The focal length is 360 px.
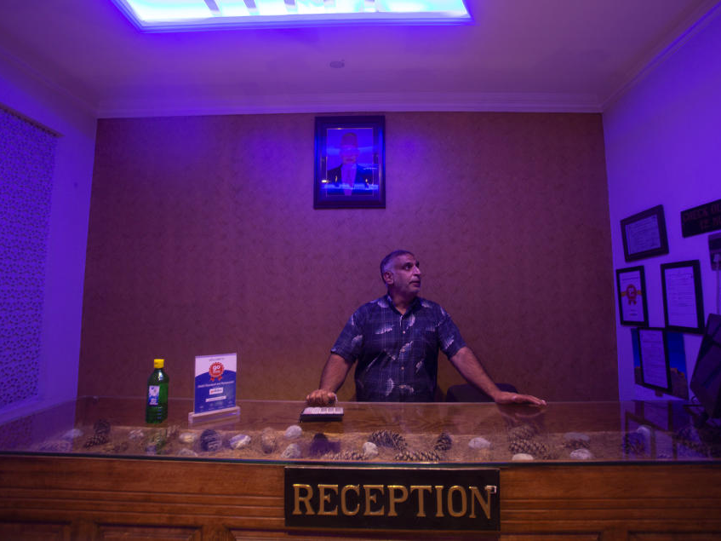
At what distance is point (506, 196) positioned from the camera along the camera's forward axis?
2.81m

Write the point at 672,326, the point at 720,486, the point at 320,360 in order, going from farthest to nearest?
the point at 320,360 → the point at 672,326 → the point at 720,486

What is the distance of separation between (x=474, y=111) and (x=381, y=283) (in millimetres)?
1549

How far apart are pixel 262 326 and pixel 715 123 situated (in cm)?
305

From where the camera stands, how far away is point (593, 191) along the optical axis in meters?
2.79

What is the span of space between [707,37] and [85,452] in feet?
10.9

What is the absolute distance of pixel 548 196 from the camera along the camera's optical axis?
9.18ft

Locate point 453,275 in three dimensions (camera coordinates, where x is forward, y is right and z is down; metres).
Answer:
(2.78, 0.71, 0.04)

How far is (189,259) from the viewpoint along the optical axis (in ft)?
9.51

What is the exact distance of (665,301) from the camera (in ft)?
7.30

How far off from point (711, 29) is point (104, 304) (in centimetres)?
432

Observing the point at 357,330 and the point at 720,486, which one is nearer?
the point at 720,486

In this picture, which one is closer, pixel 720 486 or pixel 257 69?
pixel 720 486

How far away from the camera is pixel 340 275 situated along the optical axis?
2.82 m

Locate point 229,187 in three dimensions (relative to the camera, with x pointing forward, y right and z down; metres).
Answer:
(2.93, -1.05, -0.67)

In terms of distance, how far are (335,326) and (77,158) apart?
7.93 feet

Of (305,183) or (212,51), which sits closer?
(212,51)

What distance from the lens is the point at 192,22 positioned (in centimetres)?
206

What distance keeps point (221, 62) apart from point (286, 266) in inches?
57.1

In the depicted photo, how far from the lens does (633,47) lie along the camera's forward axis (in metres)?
2.22

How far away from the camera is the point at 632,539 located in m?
0.96

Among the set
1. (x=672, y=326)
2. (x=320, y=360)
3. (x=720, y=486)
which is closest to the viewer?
(x=720, y=486)

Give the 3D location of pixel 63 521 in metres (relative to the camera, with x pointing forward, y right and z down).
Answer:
(1.05, -0.85, 0.72)
